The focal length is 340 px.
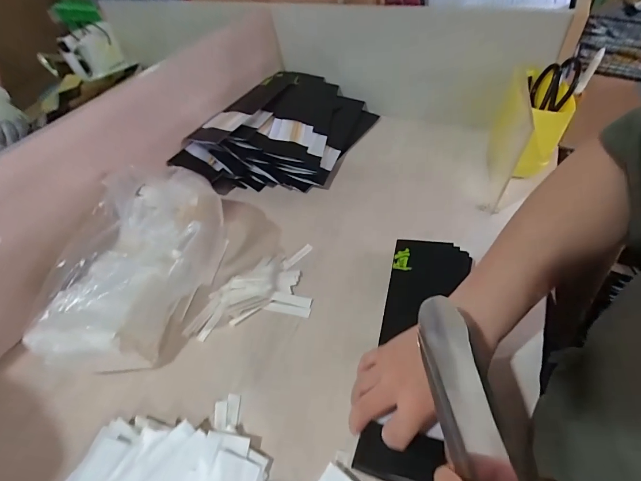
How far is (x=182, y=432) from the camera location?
1.133ft

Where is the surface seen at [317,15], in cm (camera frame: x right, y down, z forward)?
(-0.7, -47.0, 71.4)

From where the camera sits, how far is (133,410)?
1.282 ft

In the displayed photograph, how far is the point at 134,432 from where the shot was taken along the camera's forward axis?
1.173ft

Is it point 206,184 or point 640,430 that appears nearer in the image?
point 640,430

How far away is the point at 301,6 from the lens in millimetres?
691

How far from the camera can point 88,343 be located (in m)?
0.356

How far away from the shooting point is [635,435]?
19.3cm

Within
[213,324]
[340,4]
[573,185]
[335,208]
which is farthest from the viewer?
[340,4]

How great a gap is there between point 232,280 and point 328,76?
2.226 ft

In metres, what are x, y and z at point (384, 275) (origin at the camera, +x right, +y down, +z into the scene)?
(0.086, 0.047, 0.459)

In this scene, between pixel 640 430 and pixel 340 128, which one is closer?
pixel 640 430

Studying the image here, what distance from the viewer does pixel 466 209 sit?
0.539 m

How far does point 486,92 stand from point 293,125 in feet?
1.364

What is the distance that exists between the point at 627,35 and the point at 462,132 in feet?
0.945

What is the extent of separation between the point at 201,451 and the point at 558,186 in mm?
422

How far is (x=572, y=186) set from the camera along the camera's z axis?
0.305 m

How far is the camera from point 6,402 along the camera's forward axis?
0.411 meters

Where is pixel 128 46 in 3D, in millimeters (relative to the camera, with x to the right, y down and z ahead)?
(-528, -532, 940)

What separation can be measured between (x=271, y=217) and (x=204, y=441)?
13.46 inches

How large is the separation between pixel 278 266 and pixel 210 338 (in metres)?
0.132

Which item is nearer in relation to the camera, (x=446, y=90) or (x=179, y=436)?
(x=179, y=436)

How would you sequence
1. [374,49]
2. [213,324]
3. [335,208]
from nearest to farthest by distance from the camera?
[213,324], [335,208], [374,49]
